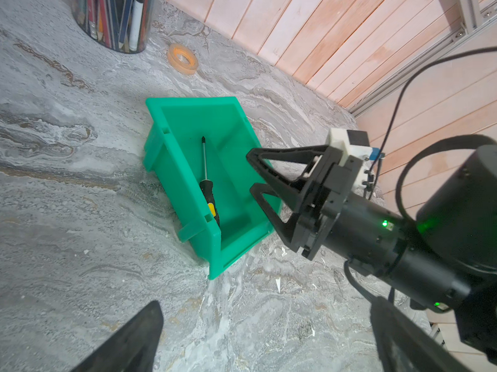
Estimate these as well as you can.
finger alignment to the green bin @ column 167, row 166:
Left 10.9 centimetres; up 0.3 centimetres.
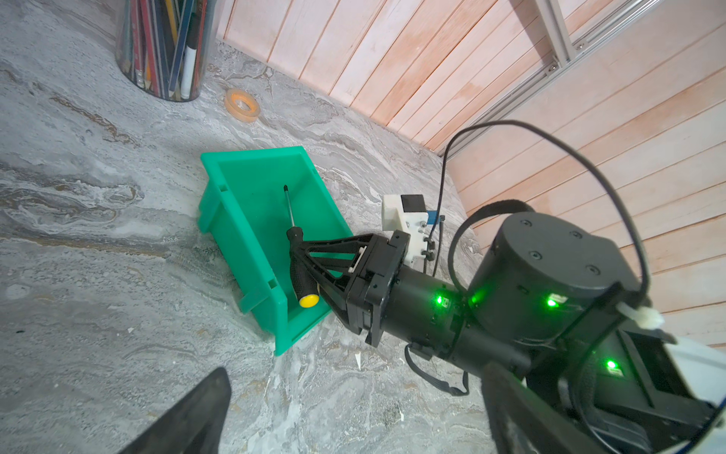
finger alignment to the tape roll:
Left 16.5 centimetres; up 7.5 centimetres.
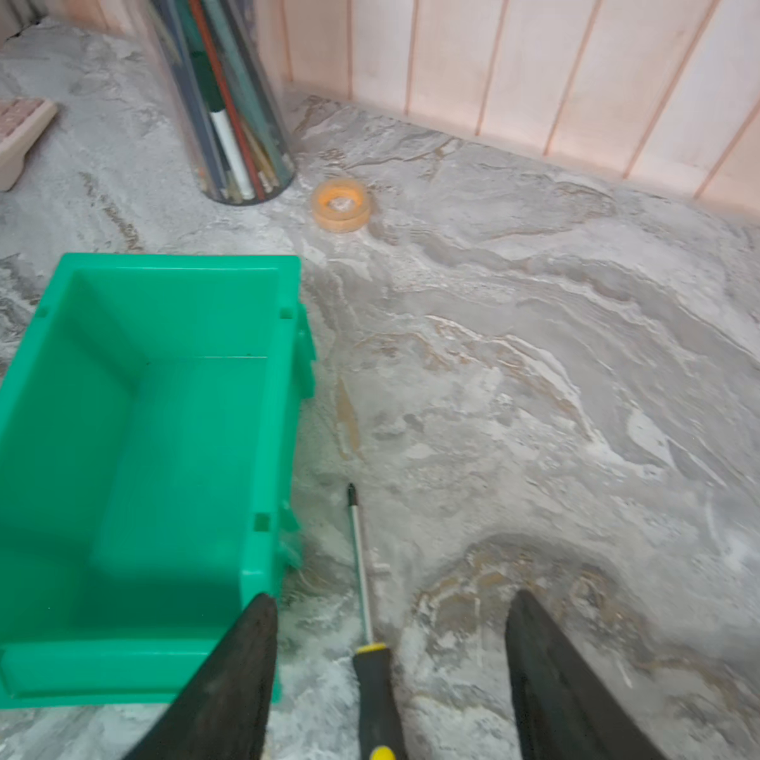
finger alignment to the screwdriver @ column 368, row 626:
Left 1.0 centimetres; down 10.8 centimetres.
